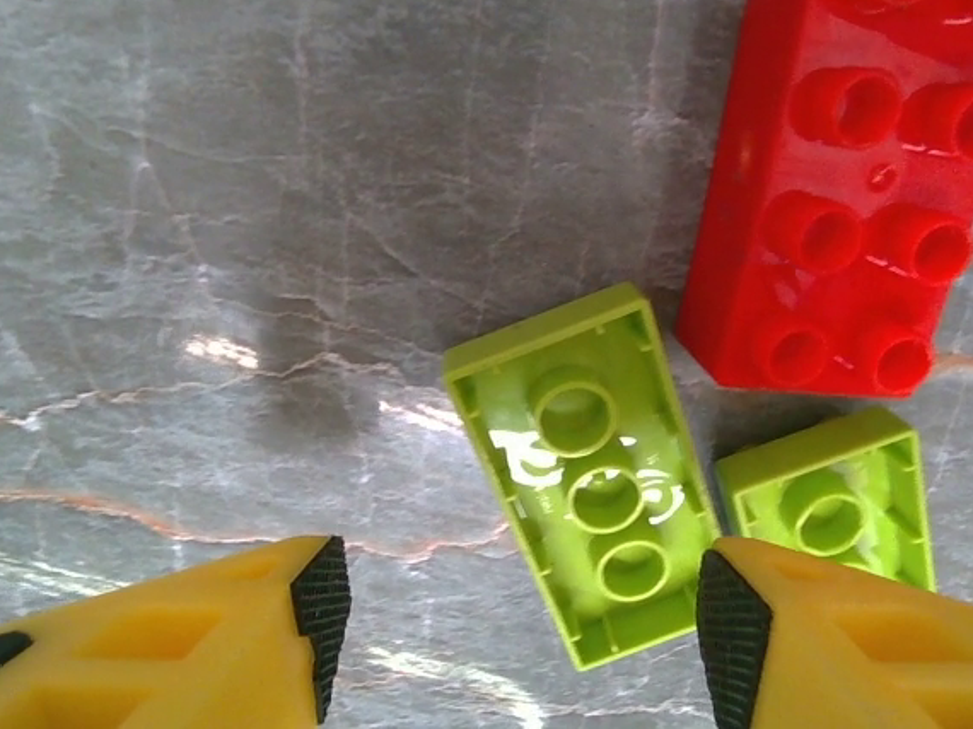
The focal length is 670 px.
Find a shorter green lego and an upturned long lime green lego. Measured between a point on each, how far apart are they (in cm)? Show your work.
Shorter green lego: pixel (830, 507), depth ≈ 12.0 cm
Upturned long lime green lego: pixel (601, 473), depth ≈ 11.1 cm
Difference across the image ≈ 4.3 cm
Depth difference = 12.0 - 11.1 = 0.9 cm
Straight-line distance = sqrt(difference across the image^2 + depth difference^2) = sqrt(4.3^2 + 0.9^2) = 4.4 cm
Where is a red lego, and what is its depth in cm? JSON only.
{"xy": [864, 149], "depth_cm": 8.6}
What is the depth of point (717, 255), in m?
0.099
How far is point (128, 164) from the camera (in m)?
0.095
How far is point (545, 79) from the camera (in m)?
0.097
